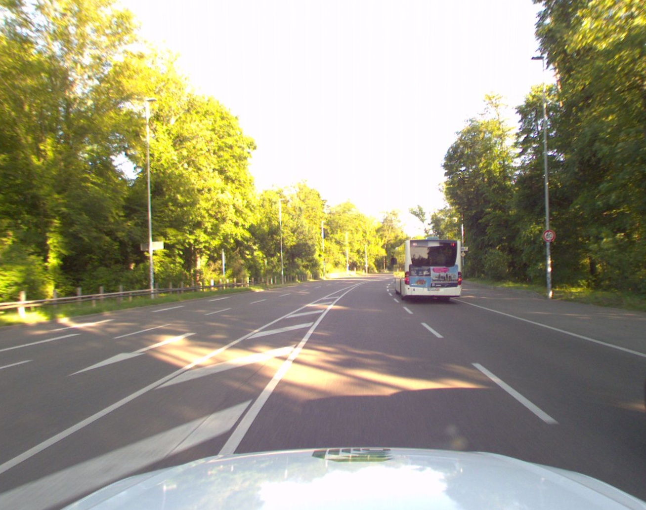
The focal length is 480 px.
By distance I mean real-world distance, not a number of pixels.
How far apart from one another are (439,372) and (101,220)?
952 inches

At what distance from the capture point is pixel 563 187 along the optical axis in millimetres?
26245

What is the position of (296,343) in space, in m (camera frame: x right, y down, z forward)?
(-0.54, 1.90, 10.41)

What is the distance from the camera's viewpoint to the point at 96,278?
2985 centimetres

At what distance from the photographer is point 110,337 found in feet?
40.7

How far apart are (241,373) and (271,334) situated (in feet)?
15.2

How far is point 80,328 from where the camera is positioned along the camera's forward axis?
1526 cm

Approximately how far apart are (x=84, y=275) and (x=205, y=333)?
70.5 ft

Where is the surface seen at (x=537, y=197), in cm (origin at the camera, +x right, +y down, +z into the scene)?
(1290, -338, 2823)

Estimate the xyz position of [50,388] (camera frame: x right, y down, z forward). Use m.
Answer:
(-3.75, 1.84, 6.79)

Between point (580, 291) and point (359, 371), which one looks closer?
point (359, 371)

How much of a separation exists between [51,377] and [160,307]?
1615 cm

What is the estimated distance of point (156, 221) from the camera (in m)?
33.6

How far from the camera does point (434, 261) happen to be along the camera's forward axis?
2057cm

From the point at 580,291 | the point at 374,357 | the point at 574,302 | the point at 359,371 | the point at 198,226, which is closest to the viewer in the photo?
the point at 359,371

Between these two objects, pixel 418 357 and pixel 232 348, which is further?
pixel 232 348

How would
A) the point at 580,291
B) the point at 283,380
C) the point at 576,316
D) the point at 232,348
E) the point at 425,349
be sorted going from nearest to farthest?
the point at 283,380 → the point at 425,349 → the point at 232,348 → the point at 576,316 → the point at 580,291

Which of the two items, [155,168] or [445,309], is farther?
[155,168]

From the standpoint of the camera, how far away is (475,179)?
45160 mm

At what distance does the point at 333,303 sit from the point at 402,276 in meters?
3.61

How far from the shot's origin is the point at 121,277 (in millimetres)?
34130

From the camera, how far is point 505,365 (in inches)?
302

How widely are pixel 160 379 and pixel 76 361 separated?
2990 mm
